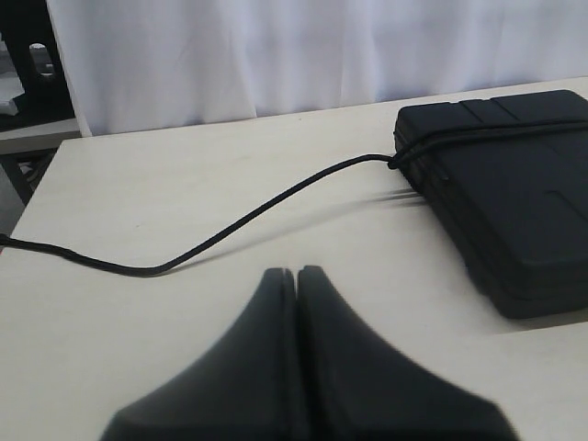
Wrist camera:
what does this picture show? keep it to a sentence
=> it shows a light-colored table with a black cord running across it and over a black case on the right, with a pale curtain behind and dark gripper fingers at the bottom.
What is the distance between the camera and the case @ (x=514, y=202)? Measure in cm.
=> Depth: 36.9 cm.
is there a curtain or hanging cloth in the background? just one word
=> yes
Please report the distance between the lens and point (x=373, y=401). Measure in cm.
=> Around 5.7 cm.
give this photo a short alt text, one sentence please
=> a black cord stretches across a pale tabletop and over a dark box-like case.
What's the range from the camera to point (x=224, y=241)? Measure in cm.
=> Somewhere near 44.4 cm.
